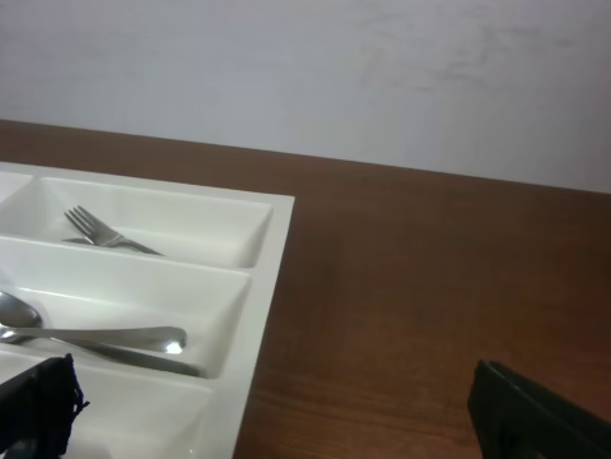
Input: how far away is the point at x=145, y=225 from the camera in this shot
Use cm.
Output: 42.3 centimeters
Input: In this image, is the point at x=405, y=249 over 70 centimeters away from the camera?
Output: no
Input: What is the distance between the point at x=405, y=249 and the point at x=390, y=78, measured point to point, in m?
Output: 0.244 meters
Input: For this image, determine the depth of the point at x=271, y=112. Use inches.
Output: 23.6 inches
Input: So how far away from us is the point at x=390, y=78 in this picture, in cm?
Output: 55.7 centimeters
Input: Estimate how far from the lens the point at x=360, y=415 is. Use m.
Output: 0.283 meters
